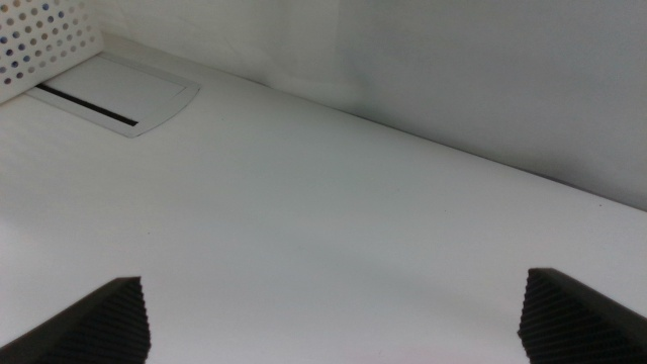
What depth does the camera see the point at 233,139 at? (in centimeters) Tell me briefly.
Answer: Maybe 55.5cm.
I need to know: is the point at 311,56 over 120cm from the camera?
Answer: no
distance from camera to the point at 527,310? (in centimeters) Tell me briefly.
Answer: About 11.8cm.
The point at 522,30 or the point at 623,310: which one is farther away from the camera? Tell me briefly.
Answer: The point at 522,30 is more distant.
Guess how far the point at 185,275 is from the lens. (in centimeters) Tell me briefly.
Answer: That's 41.0cm.
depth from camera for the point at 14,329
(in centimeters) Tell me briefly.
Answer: About 36.3cm from the camera.
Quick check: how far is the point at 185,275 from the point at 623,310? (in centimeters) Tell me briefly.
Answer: Just about 36.9cm.
